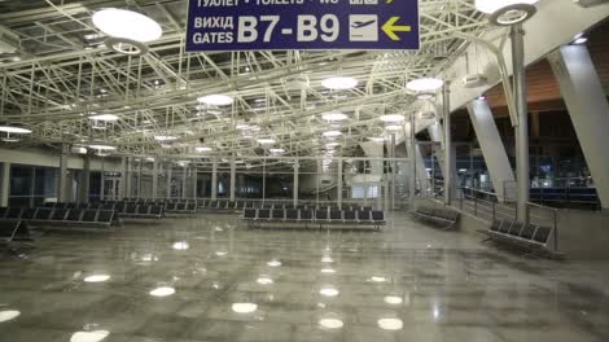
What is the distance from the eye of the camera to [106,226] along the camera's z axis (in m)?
13.1

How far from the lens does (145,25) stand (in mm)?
6199

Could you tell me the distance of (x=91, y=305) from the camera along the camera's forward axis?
4.79 metres

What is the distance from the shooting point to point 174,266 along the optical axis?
7.32 m

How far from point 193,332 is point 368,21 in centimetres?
486

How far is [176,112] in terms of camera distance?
23057 millimetres

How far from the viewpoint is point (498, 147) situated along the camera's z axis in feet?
51.6

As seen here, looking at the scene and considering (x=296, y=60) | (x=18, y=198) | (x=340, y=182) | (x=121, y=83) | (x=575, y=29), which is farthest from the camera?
(x=18, y=198)

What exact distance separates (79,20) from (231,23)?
6.78m

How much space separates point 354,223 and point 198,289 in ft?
31.0

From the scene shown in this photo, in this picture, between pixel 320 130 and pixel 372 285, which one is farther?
pixel 320 130

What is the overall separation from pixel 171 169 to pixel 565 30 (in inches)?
1122

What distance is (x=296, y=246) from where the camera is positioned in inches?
394

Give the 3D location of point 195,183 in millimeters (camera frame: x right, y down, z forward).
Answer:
(-9525, 1080, 27986)

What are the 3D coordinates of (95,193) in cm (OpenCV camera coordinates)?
(-2275, 248, 3517)

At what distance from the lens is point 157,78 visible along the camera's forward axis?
1581 centimetres

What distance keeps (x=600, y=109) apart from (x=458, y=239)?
5.87 meters

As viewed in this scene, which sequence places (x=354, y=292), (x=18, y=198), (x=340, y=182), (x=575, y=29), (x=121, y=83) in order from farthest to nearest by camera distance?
(x=18, y=198) → (x=340, y=182) → (x=121, y=83) → (x=575, y=29) → (x=354, y=292)

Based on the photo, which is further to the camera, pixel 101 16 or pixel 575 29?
pixel 575 29

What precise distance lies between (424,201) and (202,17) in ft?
57.7

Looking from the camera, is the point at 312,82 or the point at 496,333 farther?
the point at 312,82

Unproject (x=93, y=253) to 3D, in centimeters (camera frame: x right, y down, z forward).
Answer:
(-568, 222, 872)

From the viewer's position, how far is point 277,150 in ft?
97.9
